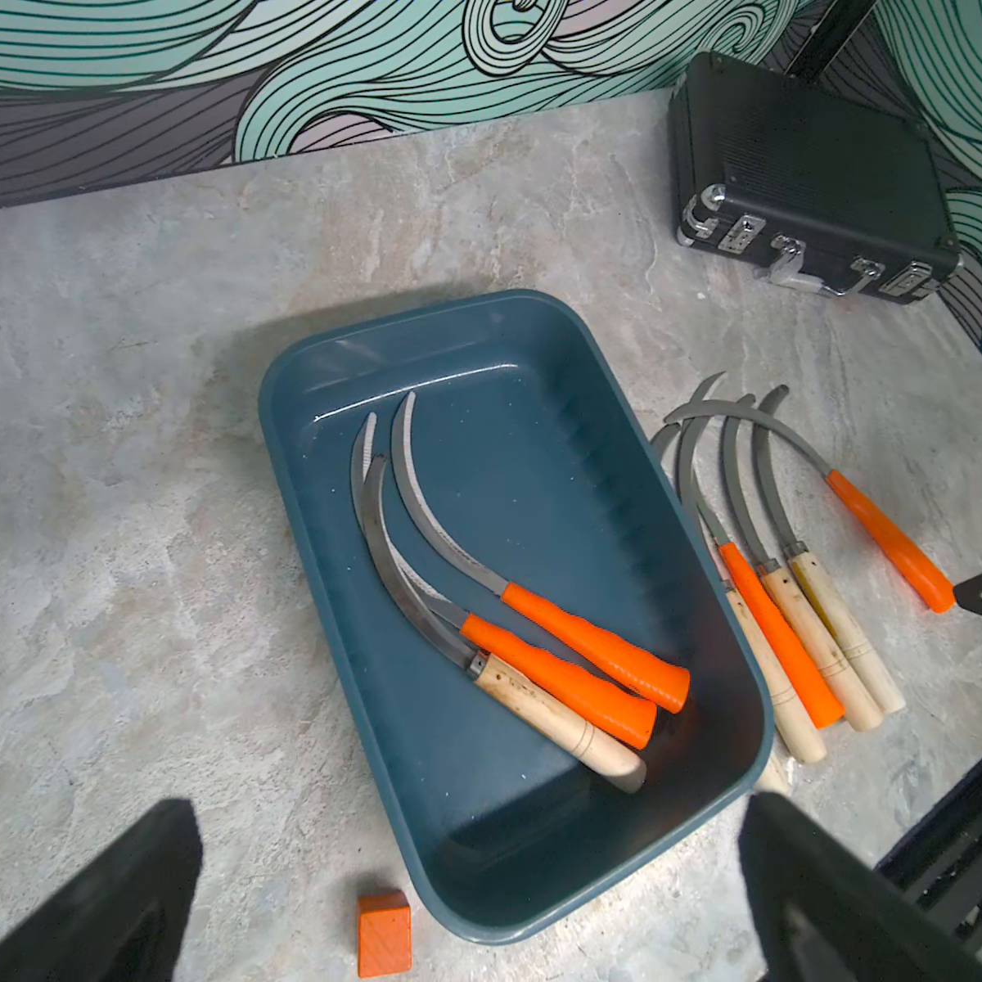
the dark teal storage box near (423, 317) lateral offset from jaws: Left 33 millimetres
fingers to the dark teal storage box near (423, 317) forward along the tool axis: 335 millimetres
EE vertical move in image to aim at the dark teal storage box near (423, 317): Up
